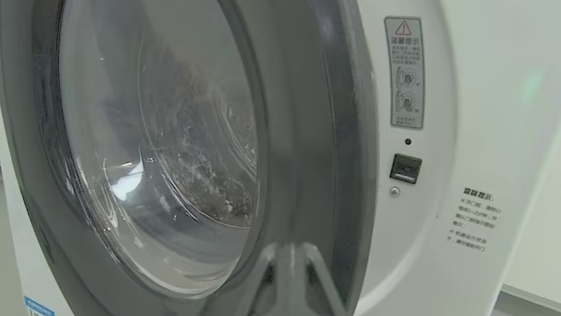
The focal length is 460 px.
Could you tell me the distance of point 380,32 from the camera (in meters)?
0.333

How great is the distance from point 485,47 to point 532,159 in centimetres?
7.6

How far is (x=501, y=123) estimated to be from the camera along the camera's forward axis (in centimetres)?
29.7

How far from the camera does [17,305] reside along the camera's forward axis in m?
0.793

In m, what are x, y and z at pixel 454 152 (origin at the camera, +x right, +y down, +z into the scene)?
(0.117, -0.003, 0.315)

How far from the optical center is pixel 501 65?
0.290 m

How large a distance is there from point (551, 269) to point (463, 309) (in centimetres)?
66.8

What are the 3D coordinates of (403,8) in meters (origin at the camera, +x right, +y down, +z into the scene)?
(0.081, -0.098, 0.320)

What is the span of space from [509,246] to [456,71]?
0.125 m

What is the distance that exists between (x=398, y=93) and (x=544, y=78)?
0.092 metres

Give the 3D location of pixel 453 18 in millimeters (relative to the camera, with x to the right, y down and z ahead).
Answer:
(106, -85, 295)

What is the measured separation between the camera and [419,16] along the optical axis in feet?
1.036

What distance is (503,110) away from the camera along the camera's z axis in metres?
0.295

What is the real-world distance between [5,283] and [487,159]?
0.888 m

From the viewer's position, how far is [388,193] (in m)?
0.359

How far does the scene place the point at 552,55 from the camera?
0.276 metres

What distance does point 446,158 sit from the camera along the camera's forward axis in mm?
326
